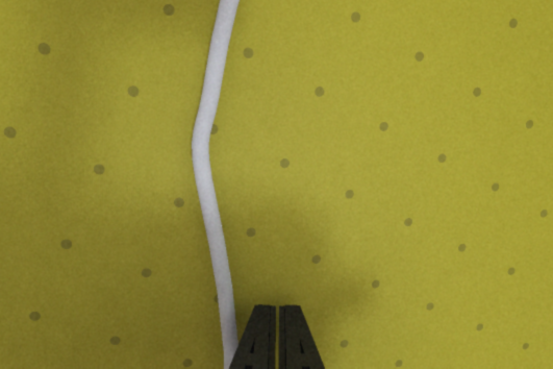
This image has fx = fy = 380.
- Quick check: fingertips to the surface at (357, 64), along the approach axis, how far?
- 2 cm
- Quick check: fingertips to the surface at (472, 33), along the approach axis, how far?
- 3 cm
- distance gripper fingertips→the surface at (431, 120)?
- 7 cm
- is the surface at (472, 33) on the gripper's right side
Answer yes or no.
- yes
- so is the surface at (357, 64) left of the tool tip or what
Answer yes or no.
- no
